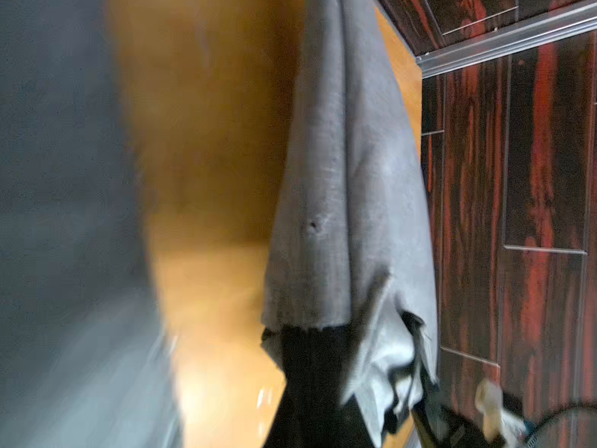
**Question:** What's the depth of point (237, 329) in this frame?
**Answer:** The camera is 7.3in from point (237, 329).

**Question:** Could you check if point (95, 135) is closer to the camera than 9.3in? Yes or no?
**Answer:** yes

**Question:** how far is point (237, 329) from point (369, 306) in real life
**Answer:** Roughly 4.9in.

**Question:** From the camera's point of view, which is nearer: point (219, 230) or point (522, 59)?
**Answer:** Point (219, 230), it seems.

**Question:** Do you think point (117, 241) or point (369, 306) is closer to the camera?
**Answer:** Point (369, 306), I think.

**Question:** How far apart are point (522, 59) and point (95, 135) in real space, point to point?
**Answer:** Around 24.9in, point to point.

